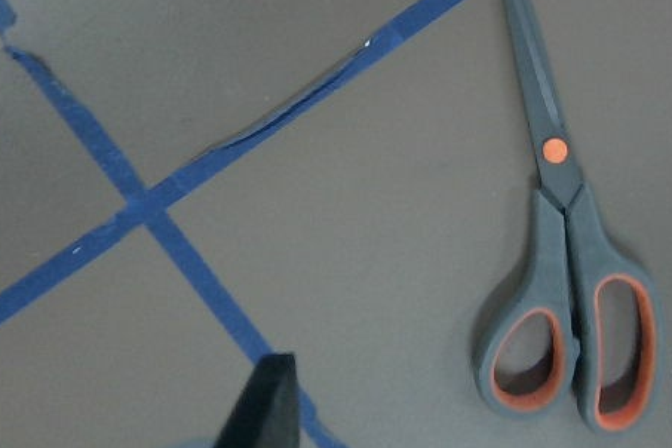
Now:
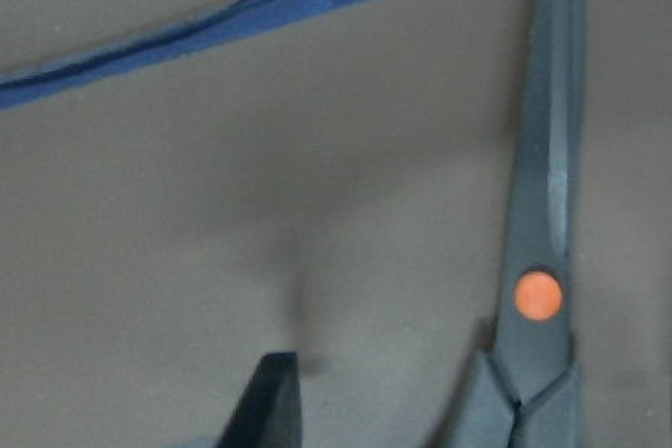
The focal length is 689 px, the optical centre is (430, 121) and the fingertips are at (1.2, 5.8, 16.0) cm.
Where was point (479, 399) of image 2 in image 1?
[543, 211]
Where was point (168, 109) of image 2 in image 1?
[336, 120]
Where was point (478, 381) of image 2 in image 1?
[540, 204]
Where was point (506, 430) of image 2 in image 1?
[562, 223]
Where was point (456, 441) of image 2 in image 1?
[538, 238]
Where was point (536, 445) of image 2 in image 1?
[578, 224]
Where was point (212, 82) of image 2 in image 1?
[355, 98]
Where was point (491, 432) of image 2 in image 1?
[555, 226]
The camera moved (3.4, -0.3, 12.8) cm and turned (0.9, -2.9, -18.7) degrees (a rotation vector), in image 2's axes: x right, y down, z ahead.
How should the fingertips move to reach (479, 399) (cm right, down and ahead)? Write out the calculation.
Match in image 1: (543, 211)
Lens distortion: small
With the camera's turn undone = (543, 211) rotated by (-0.9, 2.9, 18.7) degrees = (542, 260)
Disparity in y = 260 - 399 = -139 px
Pixels from centre = 260 - 121 = 139 px
Depth = (focal length * move down - pixels from centre * move ahead) / disparity = (689 * (-0.3) - 139 * 12.8) / (-139) = (-206.7 - 1779.2) / (-139) = -1985.9 / (-139) = 14.3 cm
Right of the camera = (x - centre x) * depth / focal length = (479 - 430) * 14.3 / 689 = 1.0 cm
Down from the camera = (y - centre y) * depth / focal length = (399 - 121) * 14.3 / 689 = 5.8 cm
Offset = (right, down, depth) - fingertips = (1.0, 5.8, 14.3) - (1.2, 5.8, 16.0) = (-0.2, 0.0, -1.7) cm
Between the fingers? yes
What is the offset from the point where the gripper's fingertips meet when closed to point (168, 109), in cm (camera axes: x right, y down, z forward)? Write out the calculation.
Match in image 1: (336, 120)
Lens distortion: small
With the camera's turn undone = (336, 120) rotated by (-0.9, 2.9, 18.7) degrees = (374, 106)
Disparity in x = 374 - 168 = 206 px
Pixels from centre = 374 - 430 = -56 px
Depth = (focal length * move right - pixels from centre * move ahead) / disparity = (689 * 3.4 - (-56) * 12.8) / 206 = (2342.6 - (-716.8)) / 206 = 3059.4 / 206 = 14.9 cm
Right of the camera = (x - centre x) * depth / focal length = (168 - 430) * 14.9 / 689 = -5.7 cm
Down from the camera = (y - centre y) * depth / focal length = (109 - 121) * 14.9 / 689 = -0.3 cm
Offset = (right, down, depth) - fingertips = (-5.7, -0.3, 14.9) - (1.2, 5.8, 16.0) = (-6.9, -6.1, -1.1) cm
Between the fingers? no
